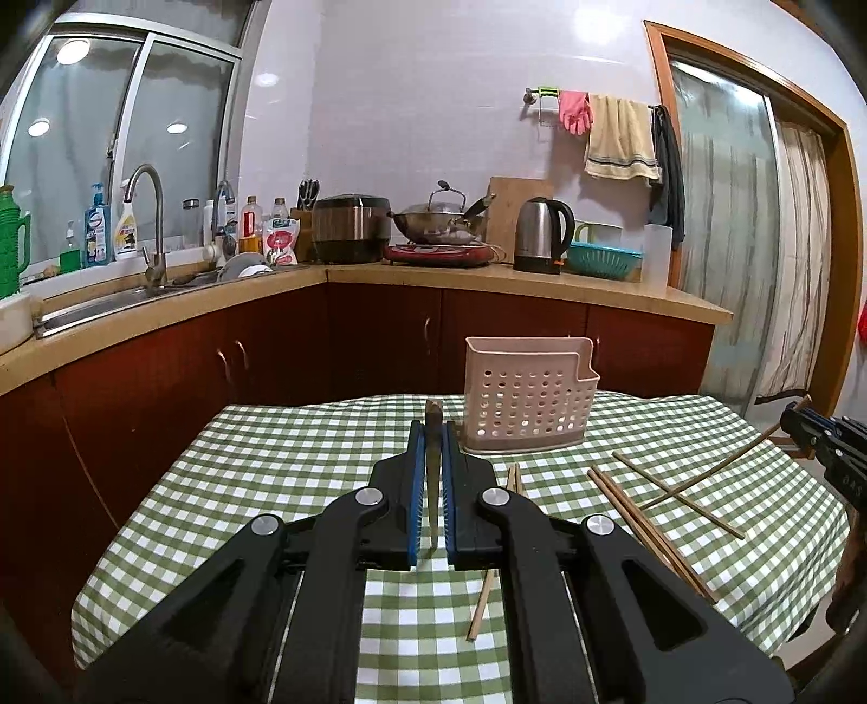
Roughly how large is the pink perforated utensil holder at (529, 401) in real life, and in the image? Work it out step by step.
Physical size ~ 15.7 cm
Edges: (530, 337), (530, 450)
Size in pixels = 450 - 337 = 113 px
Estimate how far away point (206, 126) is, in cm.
99.0
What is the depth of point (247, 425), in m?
0.461
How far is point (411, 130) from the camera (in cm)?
125.5
